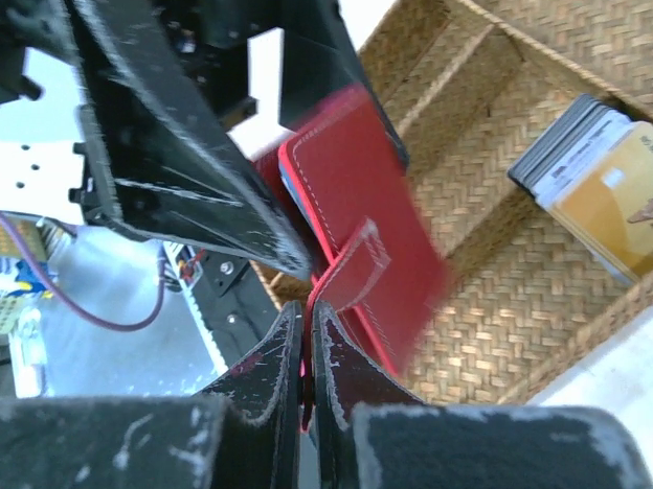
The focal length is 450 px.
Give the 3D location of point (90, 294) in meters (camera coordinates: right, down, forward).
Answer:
(-0.358, 0.075, 0.680)

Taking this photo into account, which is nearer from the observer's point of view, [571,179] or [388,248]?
[388,248]

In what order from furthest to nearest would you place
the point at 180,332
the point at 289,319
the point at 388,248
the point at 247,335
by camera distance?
1. the point at 180,332
2. the point at 247,335
3. the point at 388,248
4. the point at 289,319

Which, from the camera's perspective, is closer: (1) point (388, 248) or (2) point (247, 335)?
(1) point (388, 248)

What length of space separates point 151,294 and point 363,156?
0.475 m

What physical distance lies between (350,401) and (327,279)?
8.1 cm

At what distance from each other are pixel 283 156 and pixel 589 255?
8.72 inches

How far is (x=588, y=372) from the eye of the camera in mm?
271

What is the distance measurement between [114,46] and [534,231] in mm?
270

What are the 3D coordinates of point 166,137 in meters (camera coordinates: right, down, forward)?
(-0.055, -0.037, 0.156)

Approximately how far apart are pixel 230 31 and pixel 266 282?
0.712ft

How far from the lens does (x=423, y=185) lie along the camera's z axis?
36.1cm

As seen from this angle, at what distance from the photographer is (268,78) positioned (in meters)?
0.490

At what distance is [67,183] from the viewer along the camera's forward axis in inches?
15.55

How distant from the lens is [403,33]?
1.180 ft

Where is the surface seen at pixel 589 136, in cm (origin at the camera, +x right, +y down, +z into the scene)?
(13.3, -5.5, 22.9)

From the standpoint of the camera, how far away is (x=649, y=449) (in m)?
0.247

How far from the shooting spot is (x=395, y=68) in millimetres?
381

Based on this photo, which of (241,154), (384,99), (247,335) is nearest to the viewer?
(241,154)

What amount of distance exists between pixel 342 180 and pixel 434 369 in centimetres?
21.3

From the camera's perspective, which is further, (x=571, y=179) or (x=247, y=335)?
(x=247, y=335)

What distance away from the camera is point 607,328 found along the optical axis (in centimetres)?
23.2

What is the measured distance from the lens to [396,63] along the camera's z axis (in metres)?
0.378
